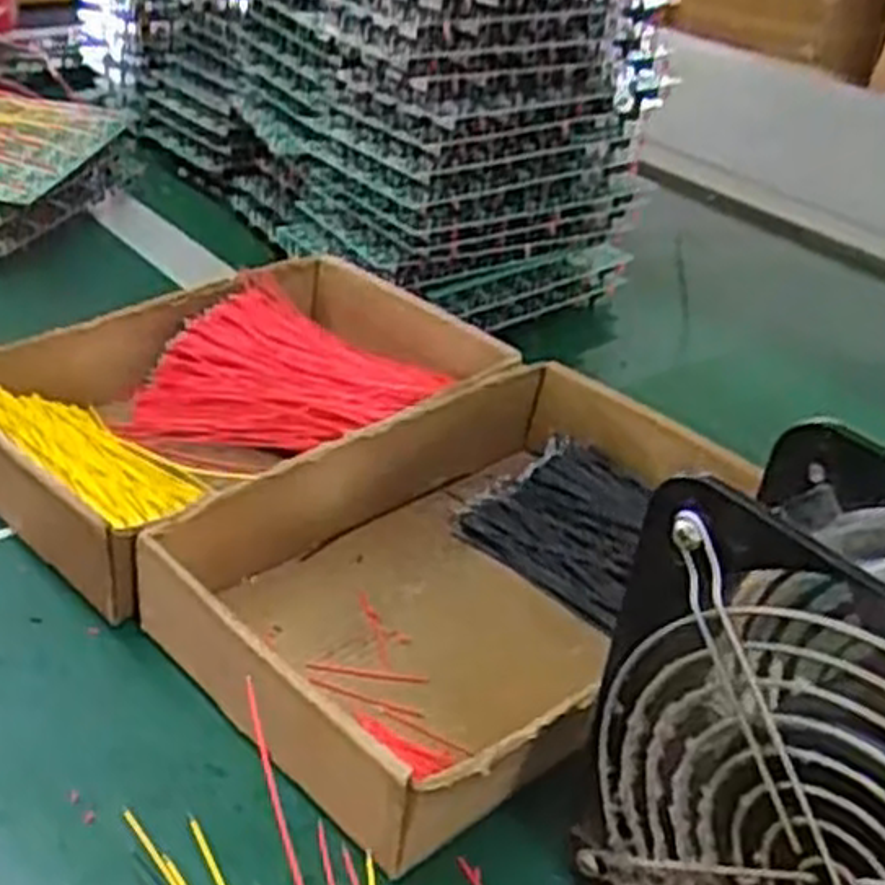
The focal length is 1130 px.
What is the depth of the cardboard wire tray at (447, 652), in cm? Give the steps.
Endpoints: (312, 803), (709, 438)
Physical size ≈ 20.7 cm
Size in the image = √((709 − 312)² + (803 − 438)²) = 539 px
Depth = focal length × physical size / size in the image = 1130 × 20.7 / 539 = 43.4 cm
